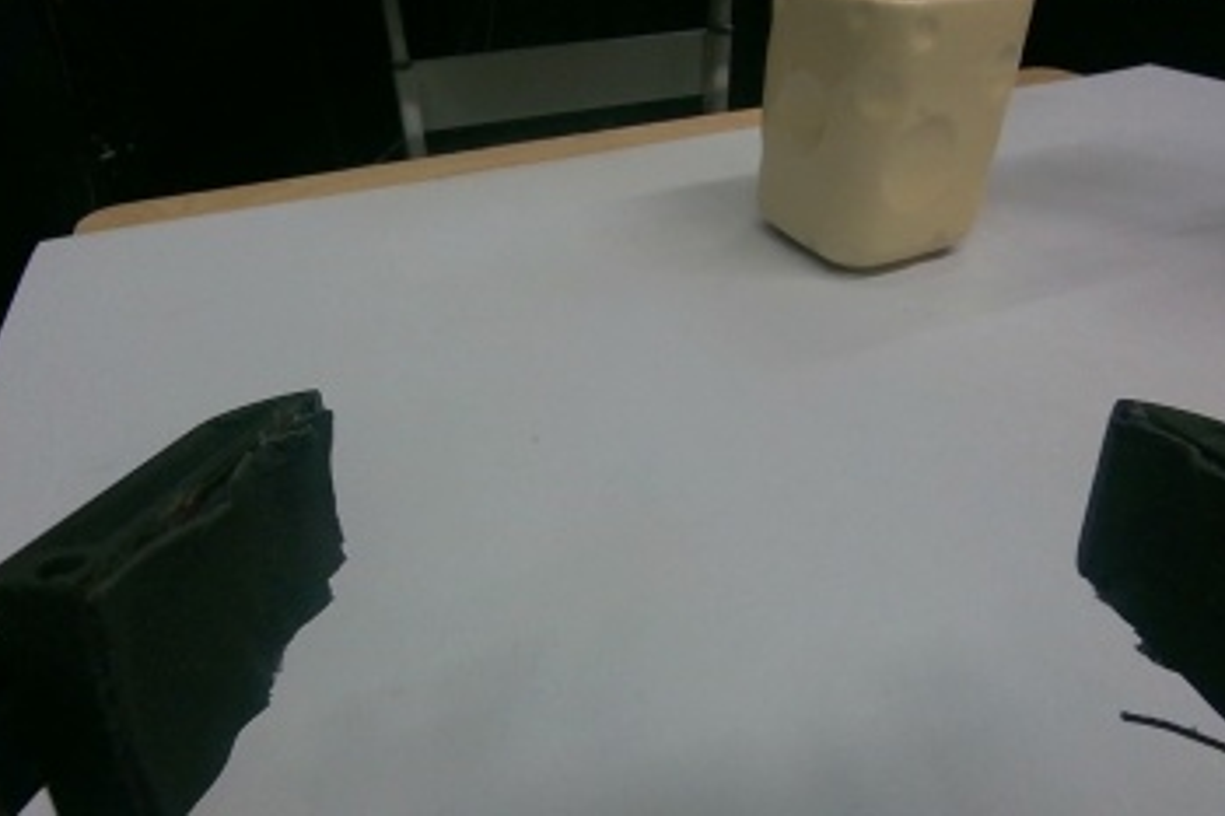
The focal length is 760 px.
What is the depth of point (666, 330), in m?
0.30
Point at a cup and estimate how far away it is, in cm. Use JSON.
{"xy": [883, 120], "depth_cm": 29.3}
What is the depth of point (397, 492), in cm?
22.9
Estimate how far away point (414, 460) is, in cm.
24.1
